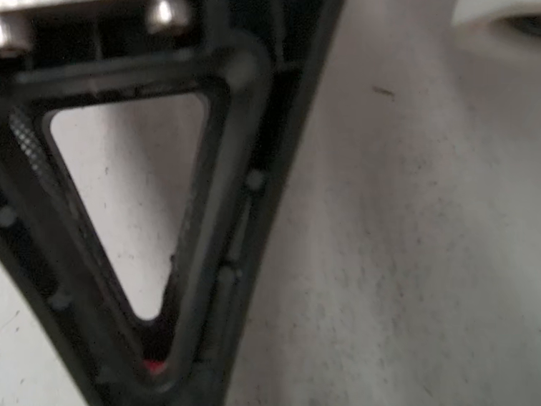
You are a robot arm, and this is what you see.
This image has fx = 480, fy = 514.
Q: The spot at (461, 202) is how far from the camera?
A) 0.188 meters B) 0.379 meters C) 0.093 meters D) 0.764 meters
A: A
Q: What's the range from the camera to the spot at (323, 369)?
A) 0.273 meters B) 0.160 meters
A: B
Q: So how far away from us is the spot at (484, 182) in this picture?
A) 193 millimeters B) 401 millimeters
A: A
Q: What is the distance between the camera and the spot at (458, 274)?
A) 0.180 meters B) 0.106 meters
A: A
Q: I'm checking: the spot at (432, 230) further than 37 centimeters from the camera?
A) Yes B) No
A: B
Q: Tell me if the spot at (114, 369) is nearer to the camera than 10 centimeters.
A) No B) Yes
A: B
